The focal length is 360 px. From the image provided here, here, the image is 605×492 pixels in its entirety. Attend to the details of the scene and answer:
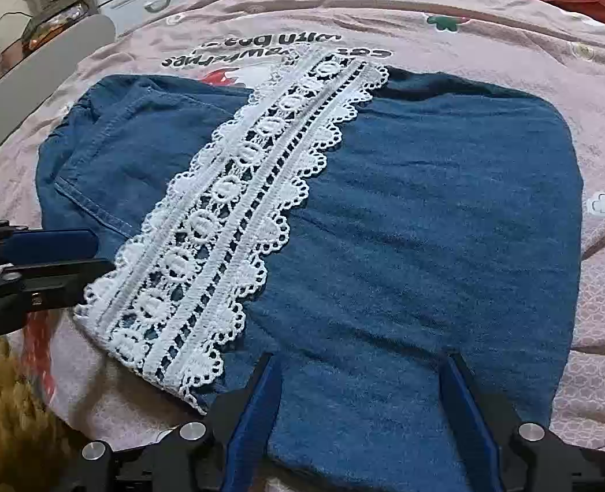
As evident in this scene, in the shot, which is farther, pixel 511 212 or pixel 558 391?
pixel 511 212

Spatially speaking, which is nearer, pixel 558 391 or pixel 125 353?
pixel 558 391

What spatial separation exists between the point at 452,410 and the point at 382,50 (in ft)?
0.98

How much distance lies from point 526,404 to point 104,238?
0.641 feet

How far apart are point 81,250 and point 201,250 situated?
8.0 centimetres

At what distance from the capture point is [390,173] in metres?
0.15

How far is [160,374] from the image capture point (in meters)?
0.12

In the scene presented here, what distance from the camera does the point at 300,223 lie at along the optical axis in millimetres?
140

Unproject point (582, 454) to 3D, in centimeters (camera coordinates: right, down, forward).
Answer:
(6.3, 4.8, 5.2)

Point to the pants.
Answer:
[420,240]

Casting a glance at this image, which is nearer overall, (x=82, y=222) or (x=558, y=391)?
(x=558, y=391)

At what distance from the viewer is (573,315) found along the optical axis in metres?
0.09

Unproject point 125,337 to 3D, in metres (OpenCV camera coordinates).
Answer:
(-0.071, 0.034, 0.124)

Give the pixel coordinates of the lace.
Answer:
(247, 217)

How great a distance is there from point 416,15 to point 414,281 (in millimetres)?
355

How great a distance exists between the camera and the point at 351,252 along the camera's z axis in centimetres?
12.9

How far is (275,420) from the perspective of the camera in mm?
102

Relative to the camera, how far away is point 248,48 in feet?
1.12

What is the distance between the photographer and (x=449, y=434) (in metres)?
0.09
